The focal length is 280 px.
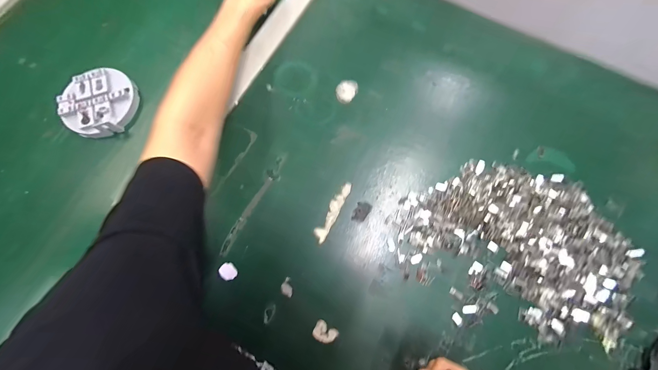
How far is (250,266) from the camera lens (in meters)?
0.344

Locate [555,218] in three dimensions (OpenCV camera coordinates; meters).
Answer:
(0.274, 0.041, 0.334)

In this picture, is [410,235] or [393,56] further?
[393,56]

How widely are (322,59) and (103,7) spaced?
35.9cm

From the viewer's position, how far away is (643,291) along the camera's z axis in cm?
31.9

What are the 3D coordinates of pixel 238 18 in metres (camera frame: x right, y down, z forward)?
(-0.113, -0.207, 0.344)

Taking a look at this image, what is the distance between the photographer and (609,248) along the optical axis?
0.329m

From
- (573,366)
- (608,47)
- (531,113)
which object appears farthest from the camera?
(608,47)

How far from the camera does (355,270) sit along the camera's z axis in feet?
1.128

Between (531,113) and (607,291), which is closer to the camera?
(607,291)

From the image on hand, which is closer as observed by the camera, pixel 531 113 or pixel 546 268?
pixel 546 268

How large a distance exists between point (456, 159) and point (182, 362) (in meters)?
0.402

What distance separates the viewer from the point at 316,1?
1.416ft

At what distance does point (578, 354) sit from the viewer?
305 mm

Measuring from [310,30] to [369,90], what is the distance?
131 mm

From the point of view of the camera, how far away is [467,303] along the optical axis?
321mm

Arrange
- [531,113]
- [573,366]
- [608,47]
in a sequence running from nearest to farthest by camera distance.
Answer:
[573,366] < [531,113] < [608,47]

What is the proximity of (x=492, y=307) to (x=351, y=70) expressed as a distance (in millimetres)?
357

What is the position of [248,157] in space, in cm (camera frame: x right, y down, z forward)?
(-10.9, -3.7, 37.5)

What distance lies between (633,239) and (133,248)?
1.738 feet

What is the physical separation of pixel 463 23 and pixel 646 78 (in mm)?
286

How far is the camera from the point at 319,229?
34.5 centimetres

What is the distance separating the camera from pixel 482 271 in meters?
0.328
